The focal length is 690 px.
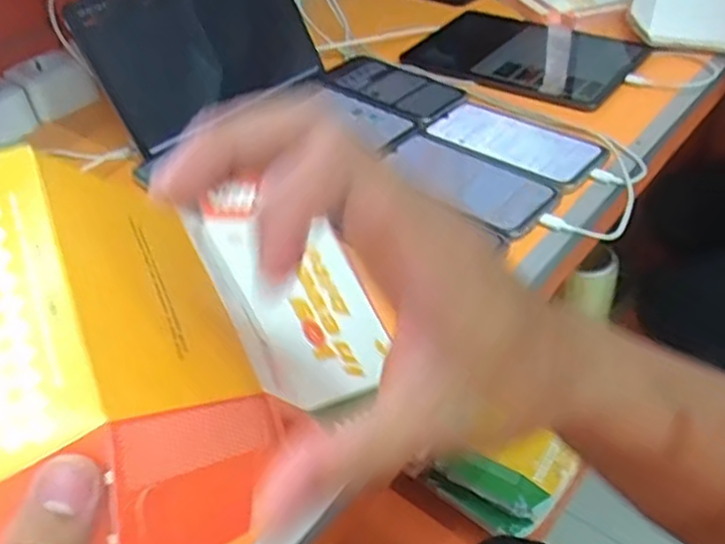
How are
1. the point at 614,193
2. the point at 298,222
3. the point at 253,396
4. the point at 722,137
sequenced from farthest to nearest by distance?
the point at 722,137, the point at 614,193, the point at 253,396, the point at 298,222

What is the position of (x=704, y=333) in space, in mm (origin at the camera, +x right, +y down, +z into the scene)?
(573, 103, 1150)

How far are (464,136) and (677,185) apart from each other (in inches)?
18.75

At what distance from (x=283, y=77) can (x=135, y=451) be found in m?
0.64

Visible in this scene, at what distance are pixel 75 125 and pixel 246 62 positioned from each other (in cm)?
21.8

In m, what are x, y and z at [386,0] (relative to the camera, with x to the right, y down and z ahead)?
(0.037, -0.421, 1.062)

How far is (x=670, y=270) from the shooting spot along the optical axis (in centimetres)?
110.3

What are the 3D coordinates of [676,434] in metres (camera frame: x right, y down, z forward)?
(0.119, 0.062, 0.260)

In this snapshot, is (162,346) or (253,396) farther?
(253,396)

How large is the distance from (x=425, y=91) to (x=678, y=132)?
0.40 m

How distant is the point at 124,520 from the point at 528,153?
52.8 centimetres

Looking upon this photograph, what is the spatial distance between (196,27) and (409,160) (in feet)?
0.94

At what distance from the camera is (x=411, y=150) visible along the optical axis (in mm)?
653

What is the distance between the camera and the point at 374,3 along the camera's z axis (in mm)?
1079

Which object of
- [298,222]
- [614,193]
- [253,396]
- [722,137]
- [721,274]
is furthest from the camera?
[721,274]

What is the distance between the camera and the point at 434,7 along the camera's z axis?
3.309 feet

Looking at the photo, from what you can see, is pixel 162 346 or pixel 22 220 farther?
pixel 162 346

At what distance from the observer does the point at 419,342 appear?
0.19m

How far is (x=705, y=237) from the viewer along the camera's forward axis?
1012 mm

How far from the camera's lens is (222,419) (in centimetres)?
24.4

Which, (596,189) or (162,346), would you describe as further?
(596,189)

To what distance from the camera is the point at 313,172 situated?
18.3cm

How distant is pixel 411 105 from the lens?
73.4cm
